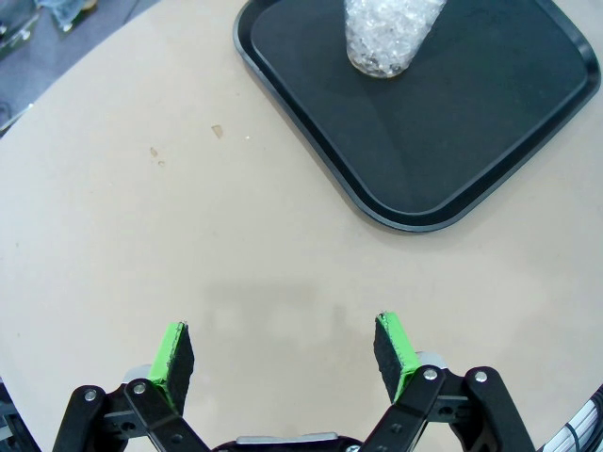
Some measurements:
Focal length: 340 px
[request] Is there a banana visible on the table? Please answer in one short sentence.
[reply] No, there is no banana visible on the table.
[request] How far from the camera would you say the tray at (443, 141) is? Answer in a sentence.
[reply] The camera is 9.6 inches from the tray at (443, 141).
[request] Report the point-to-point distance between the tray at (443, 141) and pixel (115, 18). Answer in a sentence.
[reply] My estimate is 71.2 inches.
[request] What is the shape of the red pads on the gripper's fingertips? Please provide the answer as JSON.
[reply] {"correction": "The gripper's fingertip pads are green and black, not red.", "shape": "roughly rectangular"}
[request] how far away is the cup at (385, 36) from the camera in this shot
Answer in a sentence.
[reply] The depth is 7.6 inches.
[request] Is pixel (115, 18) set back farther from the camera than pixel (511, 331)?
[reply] Yes
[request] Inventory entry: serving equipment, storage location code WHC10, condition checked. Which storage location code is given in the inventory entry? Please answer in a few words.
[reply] Location code WHC10.
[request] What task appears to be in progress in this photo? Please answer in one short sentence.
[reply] A gripper appears to be positioned to handle items on a table.
